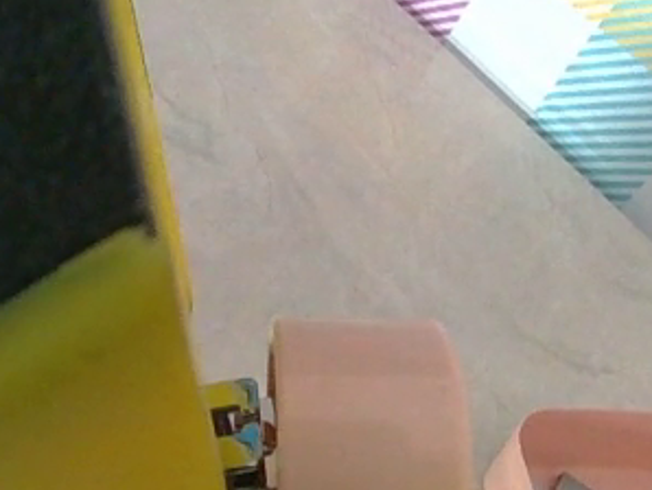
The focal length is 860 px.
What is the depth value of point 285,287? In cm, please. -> 43.7 centimeters
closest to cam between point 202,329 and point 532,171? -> Point 202,329
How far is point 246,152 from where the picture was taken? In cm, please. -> 49.0 centimeters
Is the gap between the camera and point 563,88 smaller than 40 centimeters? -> No
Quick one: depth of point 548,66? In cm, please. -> 60.3 centimeters
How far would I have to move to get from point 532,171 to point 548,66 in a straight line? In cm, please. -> 8.0 centimeters
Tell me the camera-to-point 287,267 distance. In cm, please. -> 44.7 centimeters
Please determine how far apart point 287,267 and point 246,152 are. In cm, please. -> 8.3 centimeters
